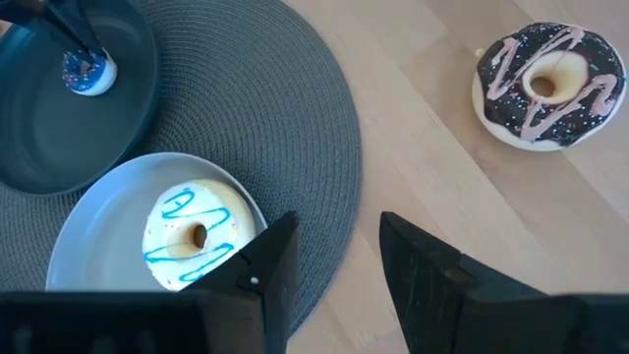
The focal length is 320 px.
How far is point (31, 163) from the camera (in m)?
0.30
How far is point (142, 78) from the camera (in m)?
0.29
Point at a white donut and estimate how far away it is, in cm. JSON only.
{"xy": [200, 229], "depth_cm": 23.9}
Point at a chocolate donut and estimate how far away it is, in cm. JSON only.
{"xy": [555, 52], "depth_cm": 19.6}
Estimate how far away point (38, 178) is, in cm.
29.0
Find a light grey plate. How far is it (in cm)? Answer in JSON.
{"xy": [96, 261], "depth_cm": 27.6}
